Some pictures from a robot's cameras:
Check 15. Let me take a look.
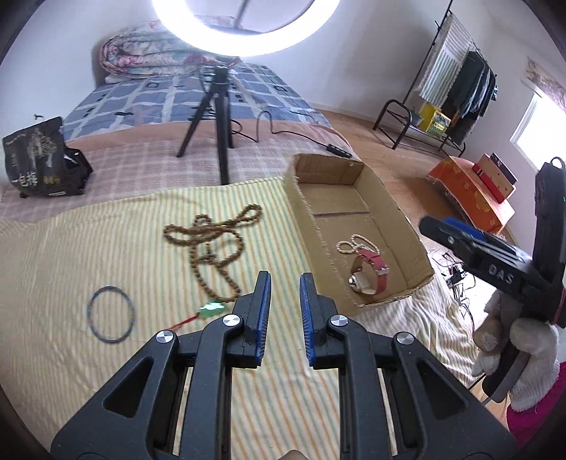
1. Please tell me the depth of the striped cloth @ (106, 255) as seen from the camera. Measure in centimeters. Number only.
21.8
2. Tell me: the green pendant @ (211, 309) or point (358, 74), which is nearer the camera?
green pendant @ (211, 309)
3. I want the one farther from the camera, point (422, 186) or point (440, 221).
point (422, 186)
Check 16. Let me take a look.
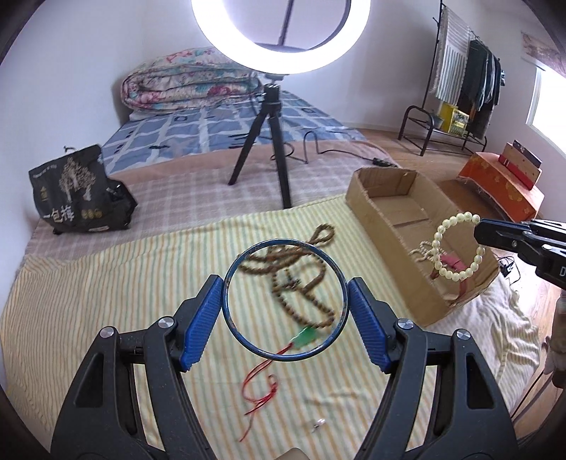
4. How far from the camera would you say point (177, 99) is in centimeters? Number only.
83.1
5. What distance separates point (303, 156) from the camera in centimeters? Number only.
50.3
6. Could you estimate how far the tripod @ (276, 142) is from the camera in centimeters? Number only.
31.8
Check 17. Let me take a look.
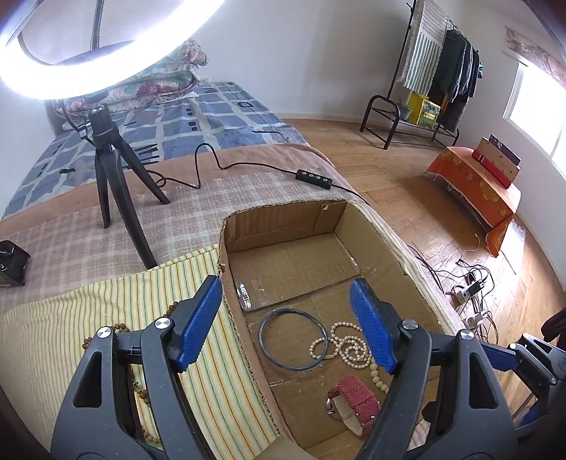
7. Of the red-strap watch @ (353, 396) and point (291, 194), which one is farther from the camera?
point (291, 194)
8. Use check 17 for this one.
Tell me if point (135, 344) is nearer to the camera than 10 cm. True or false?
True
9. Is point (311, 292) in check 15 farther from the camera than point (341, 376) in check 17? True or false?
False
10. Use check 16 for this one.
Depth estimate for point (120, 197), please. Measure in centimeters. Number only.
28.4
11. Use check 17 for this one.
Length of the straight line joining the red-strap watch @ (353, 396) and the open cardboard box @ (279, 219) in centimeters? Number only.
20.1
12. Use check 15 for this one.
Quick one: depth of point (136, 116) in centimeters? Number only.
45.6
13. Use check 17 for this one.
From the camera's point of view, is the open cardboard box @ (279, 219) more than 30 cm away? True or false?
False
